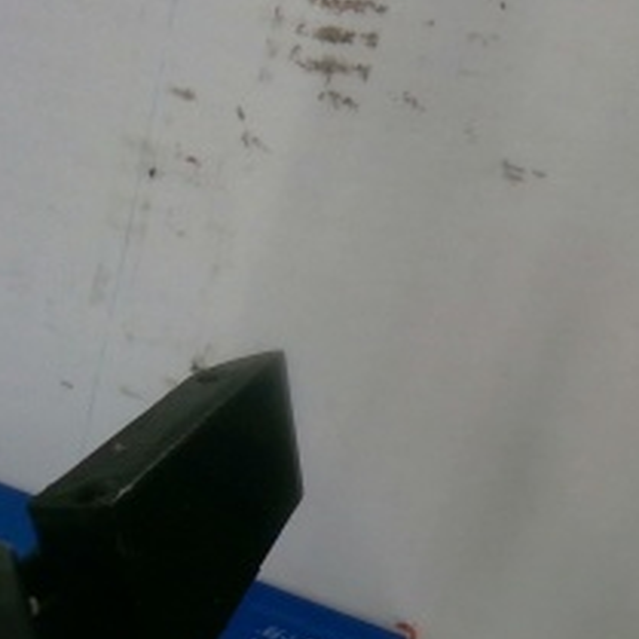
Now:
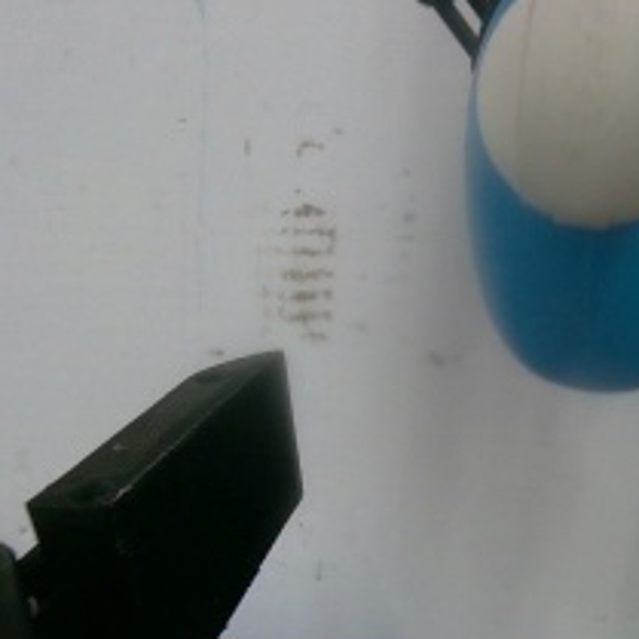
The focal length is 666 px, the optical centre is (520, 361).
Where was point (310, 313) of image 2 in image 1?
[338, 63]
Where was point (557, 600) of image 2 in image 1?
[599, 546]
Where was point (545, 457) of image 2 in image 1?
[633, 345]
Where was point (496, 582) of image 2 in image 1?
[520, 505]
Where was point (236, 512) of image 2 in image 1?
on the gripper
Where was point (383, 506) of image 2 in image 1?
[385, 369]
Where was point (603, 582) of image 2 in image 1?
out of view
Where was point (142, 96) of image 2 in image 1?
out of view
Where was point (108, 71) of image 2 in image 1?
out of view
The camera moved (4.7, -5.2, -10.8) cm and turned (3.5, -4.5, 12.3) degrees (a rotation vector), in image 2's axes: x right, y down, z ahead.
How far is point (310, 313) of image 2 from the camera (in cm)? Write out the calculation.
In image 1: (338, 63)
Lens distortion: small
With the camera's turn undone = (338, 63) rotated by (-3.5, 4.5, -12.3) degrees = (344, 154)
Disparity in y = 154 - 313 = -159 px
Pixels from centre = 154 - 361 = -207 px
Depth = (focal length · move down - pixels from centre · move ahead) / disparity = (666 · (-5.2) - (-207) · (-10.8)) / (-159) = (-3463.2 - 2235.6) / (-159) = -5698.8 / (-159) = 35.8 cm
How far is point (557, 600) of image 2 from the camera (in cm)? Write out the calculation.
In image 1: (599, 546)
Lens distortion: small
With the camera's turn undone = (599, 546) rotated by (-3.5, 4.5, -12.3) degrees = (698, 566)
Disparity in x = 698 - 557 = 141 px
Pixels from centre = 698 - 520 = 178 px
Depth = (focal length · move right - pixels from centre · move ahead) / disparity = (666 · 4.7 - 178 · (-10.8)) / 141 = (3130.2 - (-1922.4)) / 141 = 5052.6 / 141 = 35.8 cm
